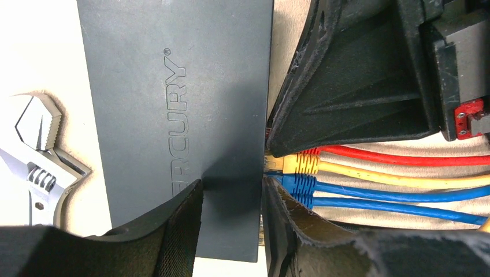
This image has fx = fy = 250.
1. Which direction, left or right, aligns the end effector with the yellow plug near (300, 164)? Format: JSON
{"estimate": "right"}
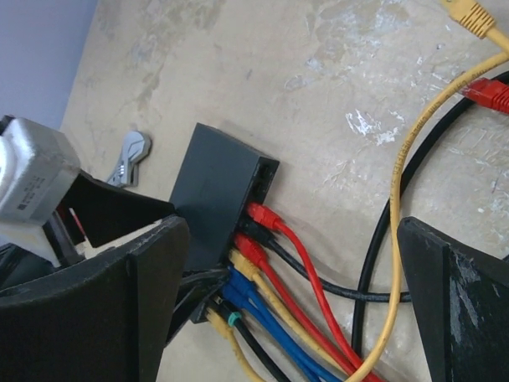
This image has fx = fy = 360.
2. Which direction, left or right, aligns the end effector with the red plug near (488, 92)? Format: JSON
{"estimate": "right"}
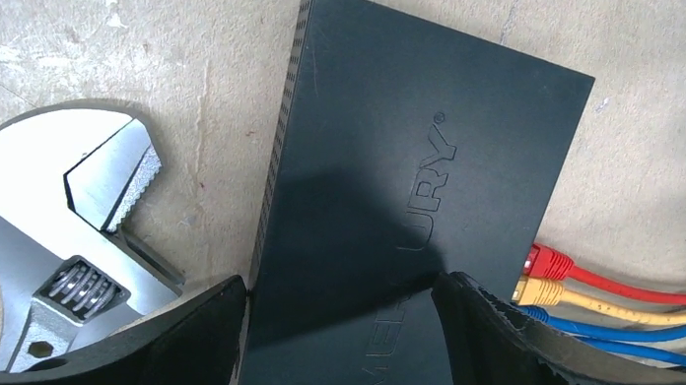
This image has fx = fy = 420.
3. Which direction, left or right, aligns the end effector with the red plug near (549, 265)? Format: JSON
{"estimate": "right"}
